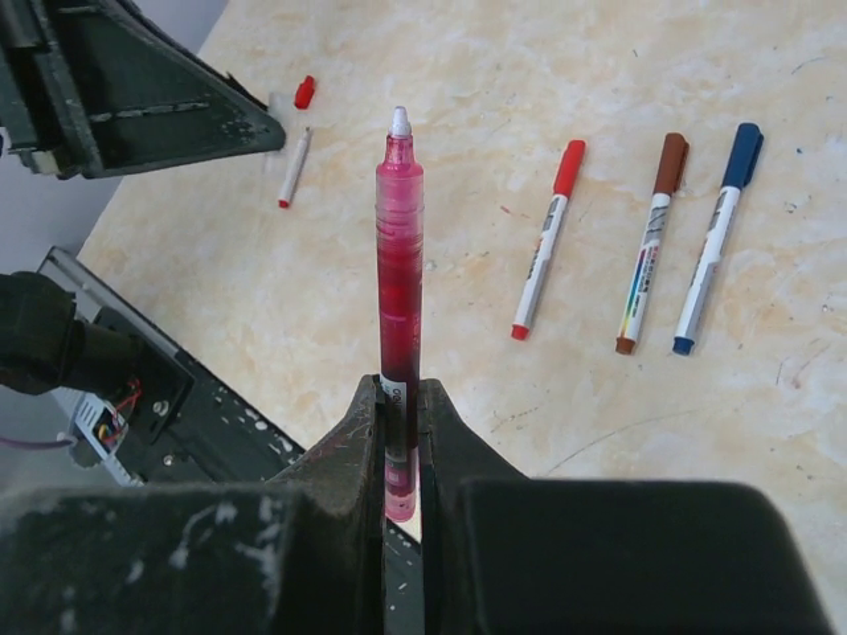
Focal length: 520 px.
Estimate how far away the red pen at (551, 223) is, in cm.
35.3
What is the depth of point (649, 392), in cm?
28.4
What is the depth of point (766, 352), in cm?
26.3
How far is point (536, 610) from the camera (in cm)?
3.3
